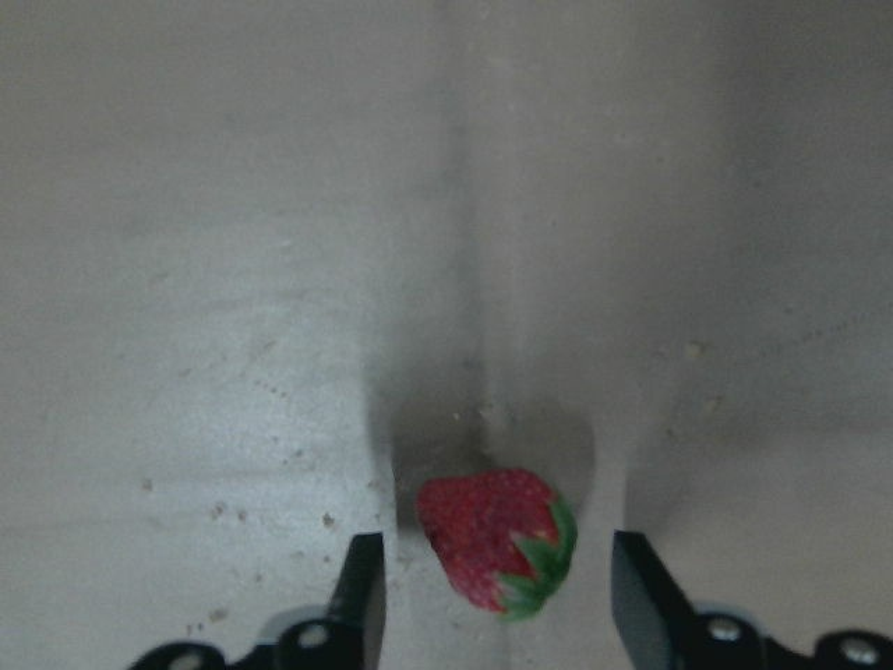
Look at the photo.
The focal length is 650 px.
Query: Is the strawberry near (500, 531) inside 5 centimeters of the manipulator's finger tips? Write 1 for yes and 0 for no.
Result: 1
